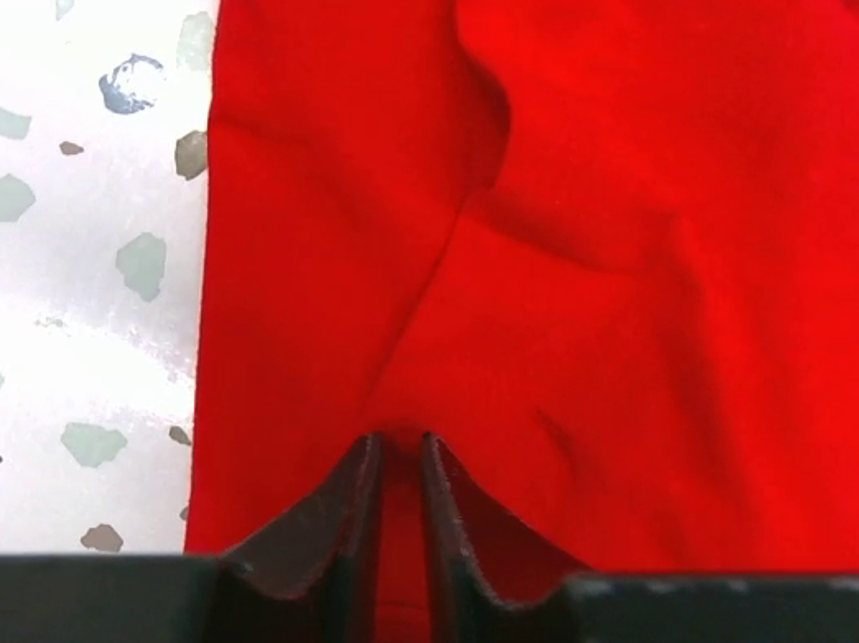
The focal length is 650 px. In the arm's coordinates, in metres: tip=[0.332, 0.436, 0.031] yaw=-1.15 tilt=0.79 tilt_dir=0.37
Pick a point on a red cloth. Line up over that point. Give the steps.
Red cloth: at (580, 222)
Spot straight below the gripper: (398, 448)
Error right in the image ≈ 0.038 m
Error up in the image ≈ 0.050 m
Image right, in the arm's axes = (cos(yaw), sin(yaw)) = (cos(-1.15), sin(-1.15)) = (0.408, -0.913)
Image up, in the arm's axes = (-sin(yaw), cos(yaw)) = (0.913, 0.408)
Move = error right × image right + error up × image up = 0.038 × (0.408, -0.913) + 0.050 × (0.913, 0.408) = (0.061, -0.014) m
Goal = tip + move = (0.332, 0.436) + (0.061, -0.014) = (0.393, 0.422) m
Distance to move = √(0.061² + (-0.014)²) = 0.063 m
Lined up to begin with (within 0.02 m)? 0.063 ≥ 0.02, so no
